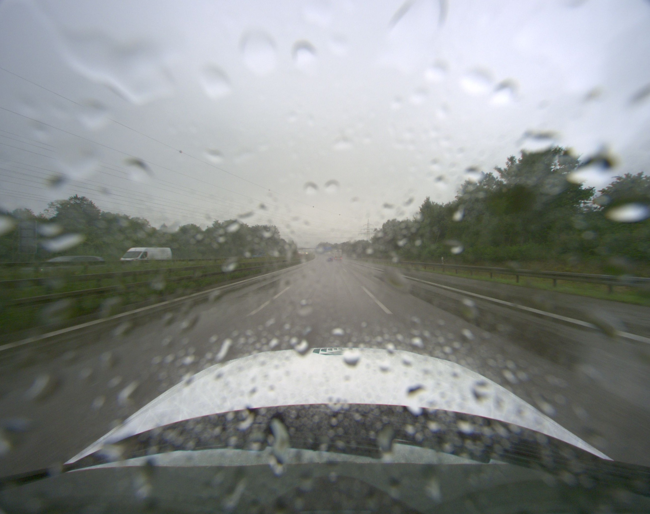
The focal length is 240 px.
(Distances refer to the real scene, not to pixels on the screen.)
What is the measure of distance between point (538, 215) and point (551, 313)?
20.6 meters

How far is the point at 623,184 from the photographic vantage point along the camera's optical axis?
31.0 metres

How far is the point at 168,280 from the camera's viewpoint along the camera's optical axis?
1027cm

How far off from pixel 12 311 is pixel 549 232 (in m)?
28.2

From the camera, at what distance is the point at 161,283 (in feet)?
33.1

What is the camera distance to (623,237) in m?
12.3

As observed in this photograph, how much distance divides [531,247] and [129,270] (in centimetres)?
2392

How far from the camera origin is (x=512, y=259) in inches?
751

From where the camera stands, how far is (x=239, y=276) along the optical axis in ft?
59.4

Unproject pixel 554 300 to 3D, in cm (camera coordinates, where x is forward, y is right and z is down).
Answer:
(773, 716, 141)

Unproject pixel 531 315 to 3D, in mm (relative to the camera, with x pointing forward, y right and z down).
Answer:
(5865, 4876, 1431)

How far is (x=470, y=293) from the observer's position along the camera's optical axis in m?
9.50

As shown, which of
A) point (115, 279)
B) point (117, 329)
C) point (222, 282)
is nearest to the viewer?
point (117, 329)

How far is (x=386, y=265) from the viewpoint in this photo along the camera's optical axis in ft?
124

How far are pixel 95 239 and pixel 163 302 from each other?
57462 millimetres

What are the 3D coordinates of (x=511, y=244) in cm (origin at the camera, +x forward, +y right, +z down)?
(2162, 1619, -102)

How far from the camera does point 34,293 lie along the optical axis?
5974mm

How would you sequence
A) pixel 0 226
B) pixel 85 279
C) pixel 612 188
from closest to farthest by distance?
pixel 85 279, pixel 612 188, pixel 0 226

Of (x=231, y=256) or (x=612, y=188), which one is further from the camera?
(x=612, y=188)

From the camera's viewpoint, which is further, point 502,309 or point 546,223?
point 546,223

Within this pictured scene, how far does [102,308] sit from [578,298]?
14900 mm

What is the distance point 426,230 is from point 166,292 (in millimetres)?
40554

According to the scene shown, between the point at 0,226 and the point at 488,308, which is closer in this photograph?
the point at 488,308
